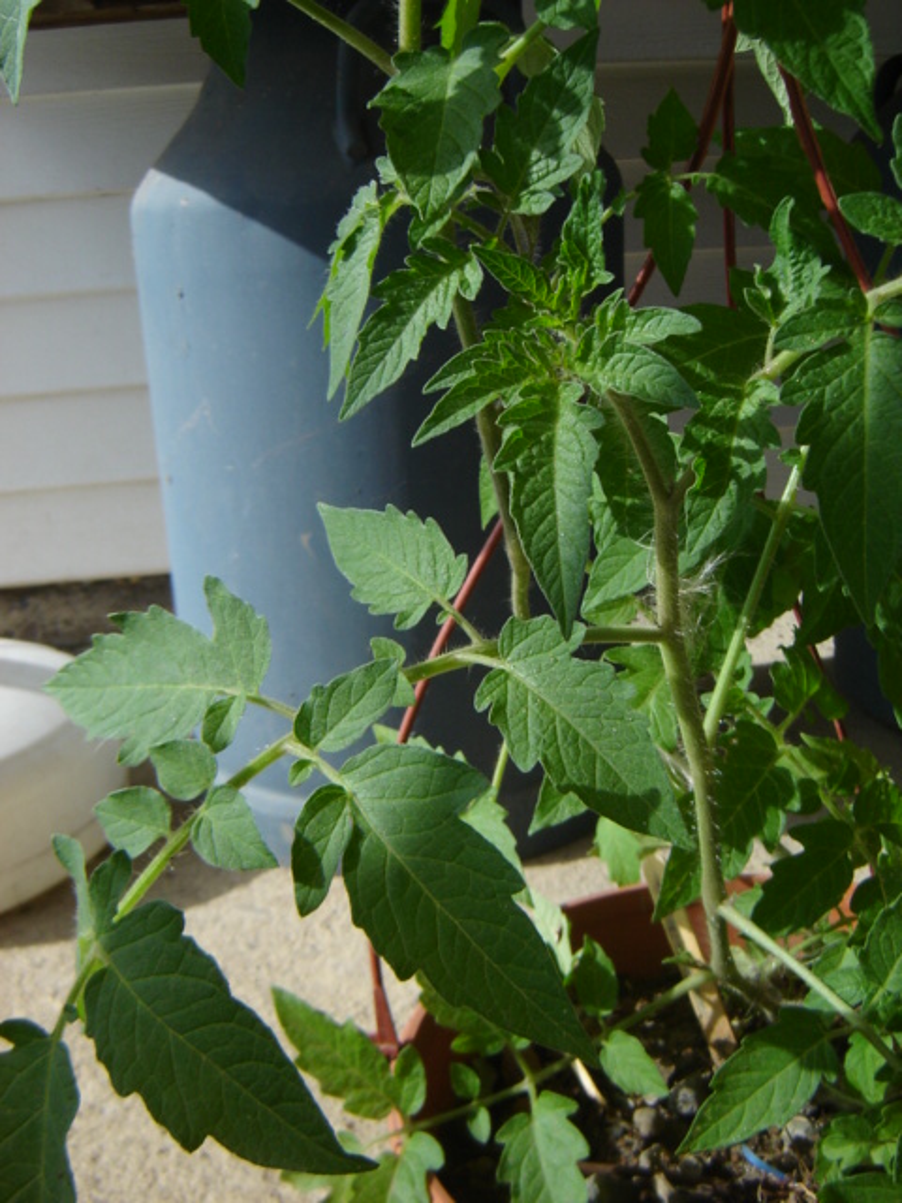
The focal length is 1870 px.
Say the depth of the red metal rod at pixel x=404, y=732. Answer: Roughly 77.1 centimetres.
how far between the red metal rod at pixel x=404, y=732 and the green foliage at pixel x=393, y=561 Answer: Roughly 7.5 centimetres.
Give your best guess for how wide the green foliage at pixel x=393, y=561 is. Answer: Roughly 4.1 centimetres.
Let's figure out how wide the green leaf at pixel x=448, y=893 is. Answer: Roughly 5.0 centimetres.
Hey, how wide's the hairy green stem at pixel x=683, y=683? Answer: Roughly 0.8 centimetres.
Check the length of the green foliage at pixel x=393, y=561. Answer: Roughly 6.2 centimetres.
